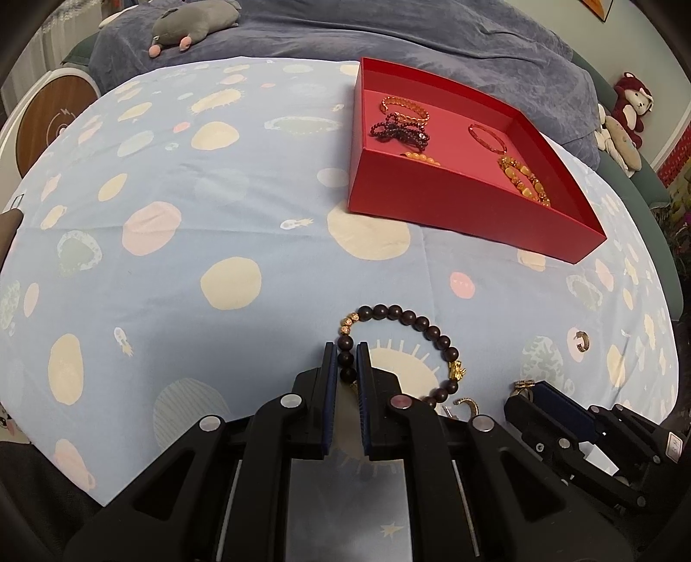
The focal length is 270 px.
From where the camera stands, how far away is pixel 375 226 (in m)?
0.168

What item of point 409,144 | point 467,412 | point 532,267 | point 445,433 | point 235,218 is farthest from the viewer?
point 409,144

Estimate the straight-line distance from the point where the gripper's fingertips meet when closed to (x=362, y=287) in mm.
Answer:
36

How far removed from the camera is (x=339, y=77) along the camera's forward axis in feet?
0.980

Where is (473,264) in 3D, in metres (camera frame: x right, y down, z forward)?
(0.087, -0.011, 0.168)

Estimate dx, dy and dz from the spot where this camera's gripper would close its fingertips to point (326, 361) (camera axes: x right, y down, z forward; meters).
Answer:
(-0.008, -0.002, -0.027)

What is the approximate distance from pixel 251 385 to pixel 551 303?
0.714ft

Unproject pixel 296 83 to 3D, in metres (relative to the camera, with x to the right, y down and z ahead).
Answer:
(-0.064, -0.255, 0.271)

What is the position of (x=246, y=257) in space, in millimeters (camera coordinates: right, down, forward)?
(-57, -13, 143)

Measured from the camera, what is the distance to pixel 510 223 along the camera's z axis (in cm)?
16.2

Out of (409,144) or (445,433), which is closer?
(445,433)

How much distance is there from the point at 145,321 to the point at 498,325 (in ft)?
0.692

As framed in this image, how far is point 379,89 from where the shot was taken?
27.8cm

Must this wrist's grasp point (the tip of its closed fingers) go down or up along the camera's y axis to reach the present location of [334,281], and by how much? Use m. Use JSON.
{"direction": "up", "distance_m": 0.035}

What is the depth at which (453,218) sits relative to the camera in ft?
0.544

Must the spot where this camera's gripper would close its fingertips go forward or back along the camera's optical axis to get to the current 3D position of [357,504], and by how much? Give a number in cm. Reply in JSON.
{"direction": "back", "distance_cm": 3.9}

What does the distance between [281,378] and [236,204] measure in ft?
0.372

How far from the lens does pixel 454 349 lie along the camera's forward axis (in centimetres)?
13.4

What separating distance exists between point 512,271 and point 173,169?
27.8cm

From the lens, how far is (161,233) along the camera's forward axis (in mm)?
141

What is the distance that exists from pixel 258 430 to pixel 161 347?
0.282 feet

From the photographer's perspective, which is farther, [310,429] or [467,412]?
[467,412]

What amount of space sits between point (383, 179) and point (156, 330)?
5.95 inches

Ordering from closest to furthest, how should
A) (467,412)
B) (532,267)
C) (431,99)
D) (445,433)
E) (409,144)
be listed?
(445,433) → (467,412) → (532,267) → (409,144) → (431,99)

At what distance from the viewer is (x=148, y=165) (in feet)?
0.552

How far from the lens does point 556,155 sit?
0.213 metres

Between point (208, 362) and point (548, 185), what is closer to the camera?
point (208, 362)
